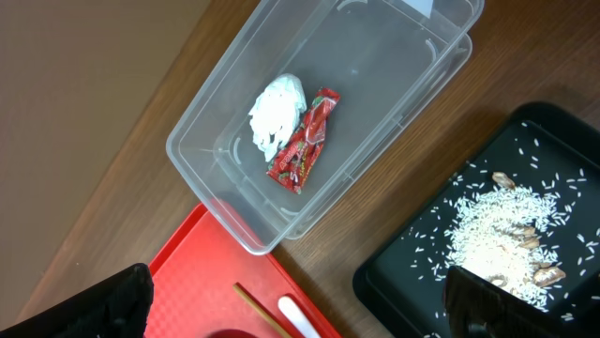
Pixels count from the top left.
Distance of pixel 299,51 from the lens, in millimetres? Approximately 407 mm.
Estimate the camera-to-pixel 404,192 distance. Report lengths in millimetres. I'd estimate 357 mm.
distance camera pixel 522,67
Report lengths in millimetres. That's 314 mm.
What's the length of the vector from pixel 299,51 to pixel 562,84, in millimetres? My estimate is 292 mm.
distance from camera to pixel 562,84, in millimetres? Close to 301 mm.
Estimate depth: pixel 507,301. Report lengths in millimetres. 68 mm from the camera.
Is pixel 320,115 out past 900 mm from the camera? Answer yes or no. no
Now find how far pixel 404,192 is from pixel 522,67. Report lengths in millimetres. Approximately 178 mm.
